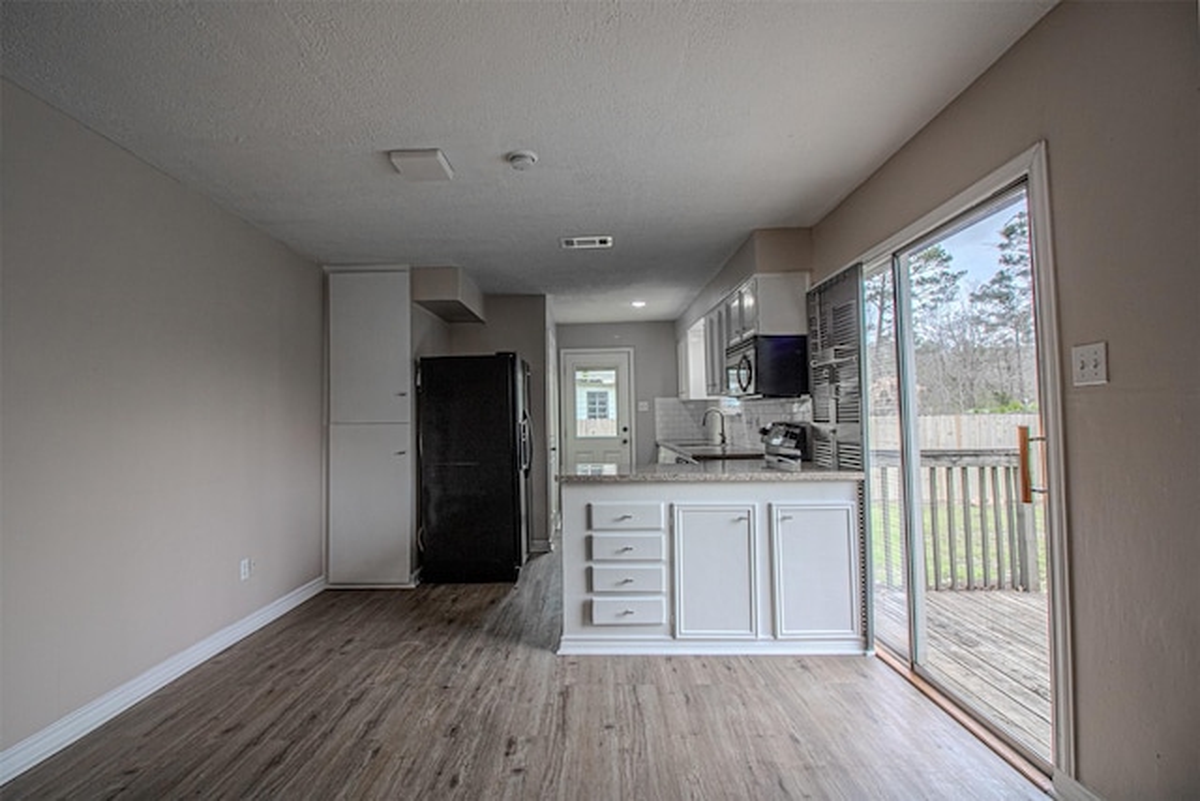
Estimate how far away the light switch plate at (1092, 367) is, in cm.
154.3
